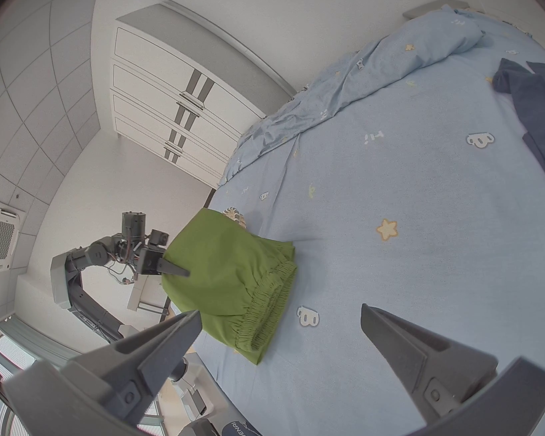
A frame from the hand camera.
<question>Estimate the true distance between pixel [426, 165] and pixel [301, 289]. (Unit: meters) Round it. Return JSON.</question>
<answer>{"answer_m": 0.32}</answer>
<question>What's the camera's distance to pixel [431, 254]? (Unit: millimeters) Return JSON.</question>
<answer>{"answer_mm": 174}</answer>
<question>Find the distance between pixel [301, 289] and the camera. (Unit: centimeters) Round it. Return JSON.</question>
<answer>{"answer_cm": 31}</answer>
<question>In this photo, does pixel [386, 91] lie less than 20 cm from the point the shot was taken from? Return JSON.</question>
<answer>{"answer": false}</answer>
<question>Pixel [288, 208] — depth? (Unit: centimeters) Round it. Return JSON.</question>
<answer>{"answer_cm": 47}</answer>
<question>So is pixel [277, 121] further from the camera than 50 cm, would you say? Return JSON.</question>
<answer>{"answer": true}</answer>
